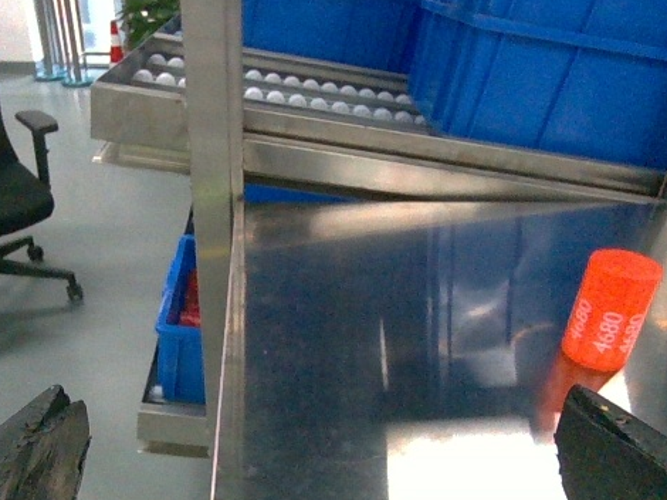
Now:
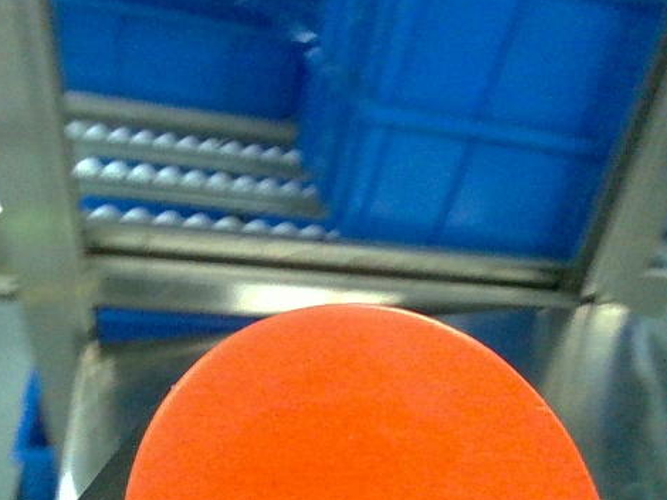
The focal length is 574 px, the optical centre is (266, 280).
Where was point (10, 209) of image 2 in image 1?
[195, 81]
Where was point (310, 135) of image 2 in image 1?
[420, 74]
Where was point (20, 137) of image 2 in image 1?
[211, 19]
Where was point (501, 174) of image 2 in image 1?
[601, 84]
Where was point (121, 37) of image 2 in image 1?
out of view
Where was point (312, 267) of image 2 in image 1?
[425, 158]
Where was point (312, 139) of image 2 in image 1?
[425, 74]
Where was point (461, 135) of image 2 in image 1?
[564, 45]
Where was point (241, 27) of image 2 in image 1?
out of view
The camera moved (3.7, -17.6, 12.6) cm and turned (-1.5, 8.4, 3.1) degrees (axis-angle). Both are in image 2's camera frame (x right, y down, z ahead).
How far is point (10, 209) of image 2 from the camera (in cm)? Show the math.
Same point in image 1: (195, 81)
Lens distortion: small
With the camera's turn undone = (195, 81) rotated by (1.5, -8.4, -3.1) degrees = (95, 64)
Disparity in y = 64 − 209 = -145 px
Pixels from centre = 64 − 280 = -216 px
Depth = (focal length × move down − pixels from centre × move ahead) ÷ disparity = (574 × (-17.6) − (-216) × 12.6) ÷ (-145) = (-10102.4 − (-2721.6)) ÷ (-145) = -7380.8 ÷ (-145) = 50.9 cm
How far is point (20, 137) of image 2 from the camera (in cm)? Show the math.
Same point in image 1: (211, 19)
Lens distortion: small
With the camera's turn undone = (211, 19) rotated by (1.5, -8.4, -3.1) degrees = (108, -1)
Disparity in y = -1 − 137 = -138 px
Pixels from centre = -1 − 280 = -281 px
Depth = (focal length × move down − pixels from centre × move ahead) ÷ disparity = (574 × (-17.6) − (-281) × 12.6) ÷ (-138) = (-10102.4 − (-3540.6)) ÷ (-138) = -6561.8 ÷ (-138) = 47.5 cm
